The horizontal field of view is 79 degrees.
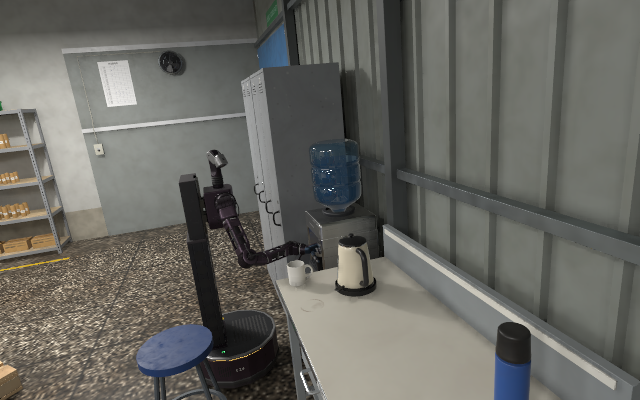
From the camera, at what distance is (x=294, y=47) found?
342.7 centimetres

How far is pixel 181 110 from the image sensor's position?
5337 mm

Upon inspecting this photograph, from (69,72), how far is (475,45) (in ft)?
17.18

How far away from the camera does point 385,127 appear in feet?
6.02

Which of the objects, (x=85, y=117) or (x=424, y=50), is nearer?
(x=424, y=50)

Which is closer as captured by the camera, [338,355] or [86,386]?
[338,355]

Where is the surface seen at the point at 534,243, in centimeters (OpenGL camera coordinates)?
(66.9, -13.6, -120.2)

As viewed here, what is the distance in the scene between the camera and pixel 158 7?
501.0 cm

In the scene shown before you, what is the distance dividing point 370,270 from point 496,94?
2.726 ft

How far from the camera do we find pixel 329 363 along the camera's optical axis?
122.5 cm

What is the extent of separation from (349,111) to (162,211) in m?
3.99

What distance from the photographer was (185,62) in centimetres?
521.8

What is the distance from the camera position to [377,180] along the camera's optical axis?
7.274 ft

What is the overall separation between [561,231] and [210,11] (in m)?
5.37

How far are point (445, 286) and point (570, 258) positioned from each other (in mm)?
468

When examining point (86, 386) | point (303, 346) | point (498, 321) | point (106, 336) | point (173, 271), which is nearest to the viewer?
point (498, 321)

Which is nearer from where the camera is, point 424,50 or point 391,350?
point 391,350

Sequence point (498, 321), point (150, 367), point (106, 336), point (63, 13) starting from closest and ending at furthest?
point (498, 321) < point (150, 367) < point (106, 336) < point (63, 13)

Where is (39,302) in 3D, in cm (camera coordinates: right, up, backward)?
(-263.5, -96.3, -362.1)

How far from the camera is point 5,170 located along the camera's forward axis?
16.161 feet

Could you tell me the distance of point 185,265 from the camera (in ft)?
13.62

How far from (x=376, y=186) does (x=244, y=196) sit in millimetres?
3906

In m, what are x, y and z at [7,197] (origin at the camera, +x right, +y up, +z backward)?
(-4.052, 0.032, -4.998)
